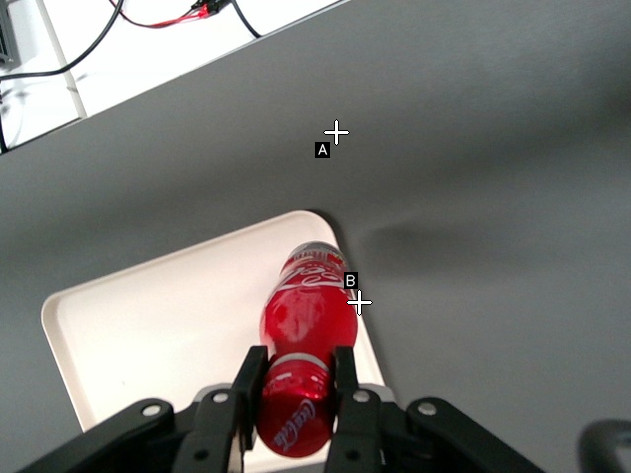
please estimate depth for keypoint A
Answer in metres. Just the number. 0.371
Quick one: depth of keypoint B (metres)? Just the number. 0.382
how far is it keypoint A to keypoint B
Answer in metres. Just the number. 0.169
